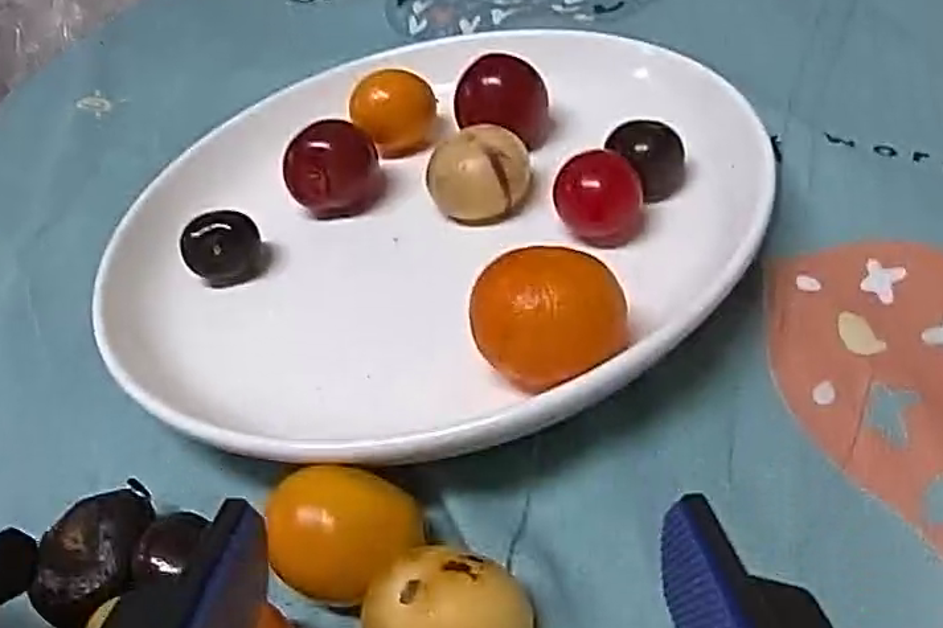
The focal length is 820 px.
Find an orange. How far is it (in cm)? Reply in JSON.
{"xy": [546, 317], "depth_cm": 21.8}
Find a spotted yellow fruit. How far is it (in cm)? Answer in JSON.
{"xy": [447, 620], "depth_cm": 16.4}
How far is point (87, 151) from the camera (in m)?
0.462
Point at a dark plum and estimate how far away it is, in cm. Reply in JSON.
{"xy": [221, 245], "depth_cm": 30.3}
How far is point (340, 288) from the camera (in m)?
0.302
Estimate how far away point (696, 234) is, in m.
0.271
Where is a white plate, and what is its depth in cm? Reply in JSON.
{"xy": [242, 394], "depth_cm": 26.6}
